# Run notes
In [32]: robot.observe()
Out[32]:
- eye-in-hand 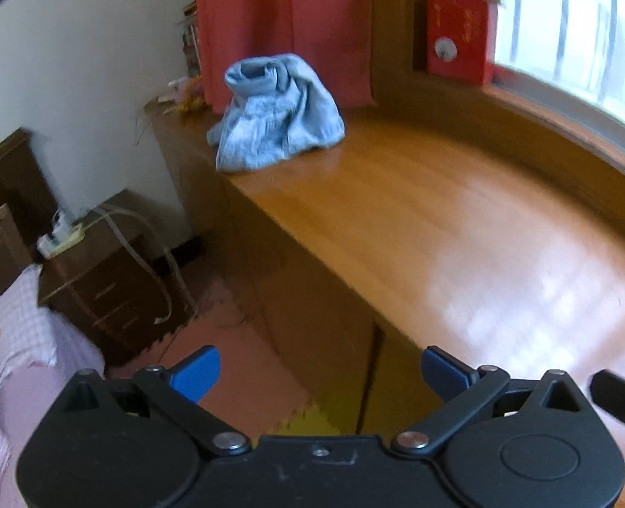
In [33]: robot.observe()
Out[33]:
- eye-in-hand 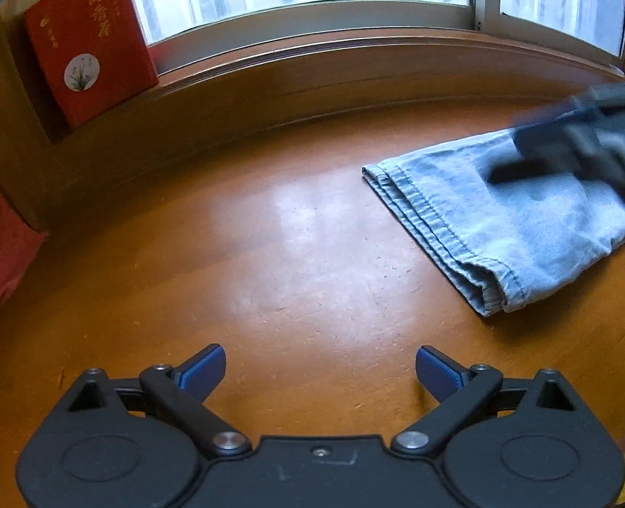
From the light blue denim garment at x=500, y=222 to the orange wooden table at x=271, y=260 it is 16.7 cm.
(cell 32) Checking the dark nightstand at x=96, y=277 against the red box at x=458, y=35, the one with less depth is the red box.
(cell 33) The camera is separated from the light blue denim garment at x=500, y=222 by 19.9 cm.
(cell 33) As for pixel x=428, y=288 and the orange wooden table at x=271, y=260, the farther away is the orange wooden table at x=271, y=260.
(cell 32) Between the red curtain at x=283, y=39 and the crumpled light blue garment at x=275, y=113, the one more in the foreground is the crumpled light blue garment.
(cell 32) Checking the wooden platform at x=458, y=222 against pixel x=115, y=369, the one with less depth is the wooden platform at x=458, y=222.
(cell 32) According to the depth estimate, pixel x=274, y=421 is 83.7 cm from the camera.
